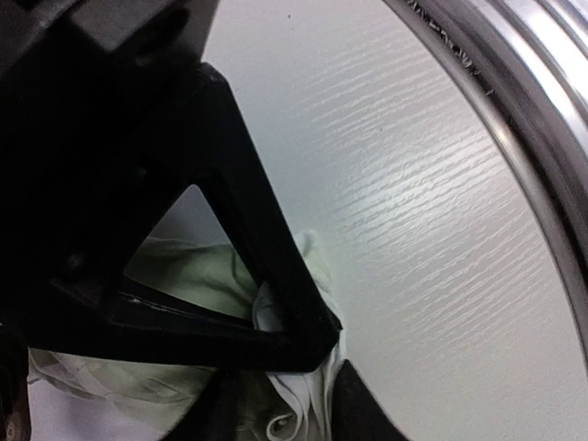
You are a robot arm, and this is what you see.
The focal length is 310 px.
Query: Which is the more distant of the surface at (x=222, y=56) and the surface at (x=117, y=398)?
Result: the surface at (x=222, y=56)
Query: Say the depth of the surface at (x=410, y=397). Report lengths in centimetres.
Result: 9.0 centimetres
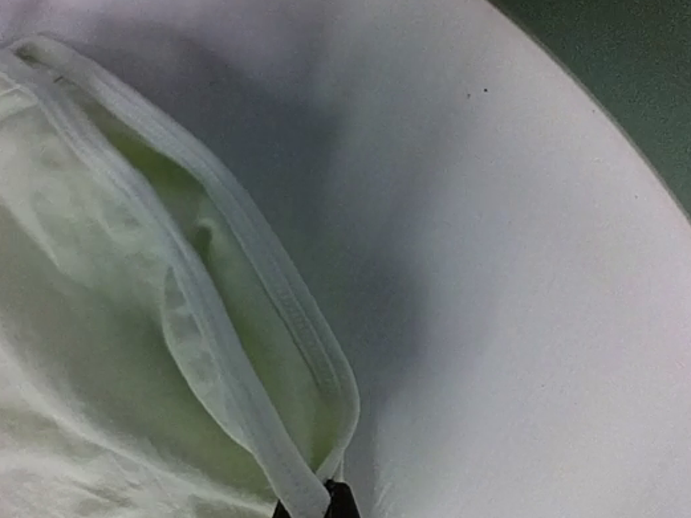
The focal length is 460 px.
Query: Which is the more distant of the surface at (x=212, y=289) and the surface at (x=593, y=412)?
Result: the surface at (x=593, y=412)
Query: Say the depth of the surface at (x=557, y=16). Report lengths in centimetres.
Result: 12.6 centimetres
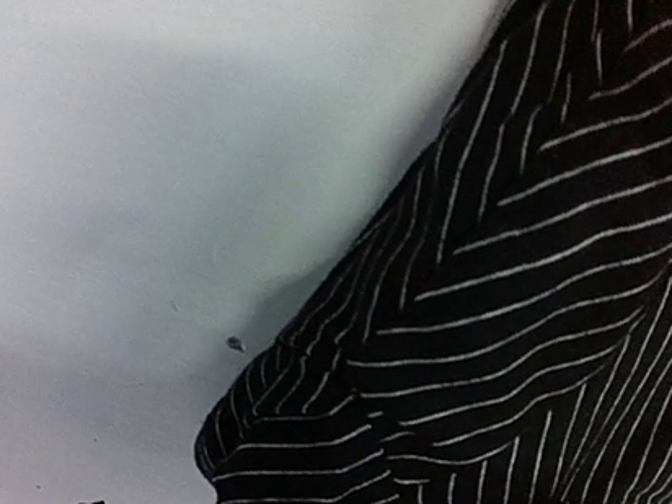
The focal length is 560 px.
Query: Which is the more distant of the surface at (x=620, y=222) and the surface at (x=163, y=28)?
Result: the surface at (x=163, y=28)
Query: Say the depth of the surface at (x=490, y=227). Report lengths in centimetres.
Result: 8.9 centimetres
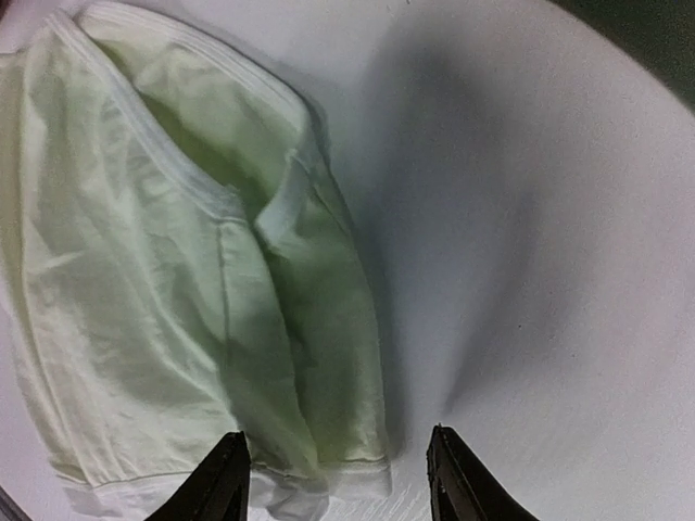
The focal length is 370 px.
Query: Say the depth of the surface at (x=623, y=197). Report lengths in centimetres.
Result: 9.0 centimetres
